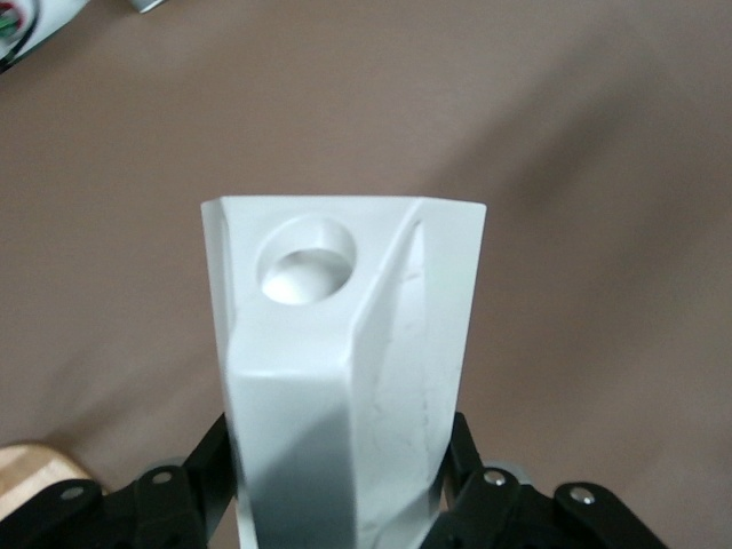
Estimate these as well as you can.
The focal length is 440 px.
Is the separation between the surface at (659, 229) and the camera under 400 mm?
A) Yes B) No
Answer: B) No
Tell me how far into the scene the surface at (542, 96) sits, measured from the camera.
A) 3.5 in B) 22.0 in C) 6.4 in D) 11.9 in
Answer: B) 22.0 in
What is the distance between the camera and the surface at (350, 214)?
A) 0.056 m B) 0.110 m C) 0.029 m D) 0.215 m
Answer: B) 0.110 m
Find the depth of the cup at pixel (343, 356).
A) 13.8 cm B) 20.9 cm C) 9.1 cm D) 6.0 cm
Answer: C) 9.1 cm
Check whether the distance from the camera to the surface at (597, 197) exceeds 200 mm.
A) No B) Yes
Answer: B) Yes
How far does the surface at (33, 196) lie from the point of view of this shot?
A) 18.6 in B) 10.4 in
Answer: A) 18.6 in
